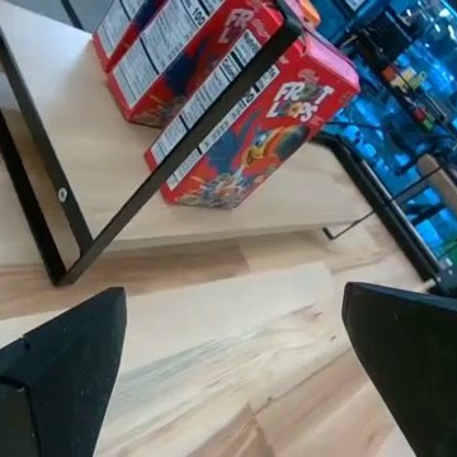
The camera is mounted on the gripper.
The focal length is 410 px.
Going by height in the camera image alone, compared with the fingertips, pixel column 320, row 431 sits lower.
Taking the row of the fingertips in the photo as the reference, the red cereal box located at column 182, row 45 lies above it.
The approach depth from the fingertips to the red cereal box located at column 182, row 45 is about 16.8 centimeters.
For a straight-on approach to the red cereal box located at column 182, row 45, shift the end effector 1.8 centimeters left and 7.6 centimeters up.
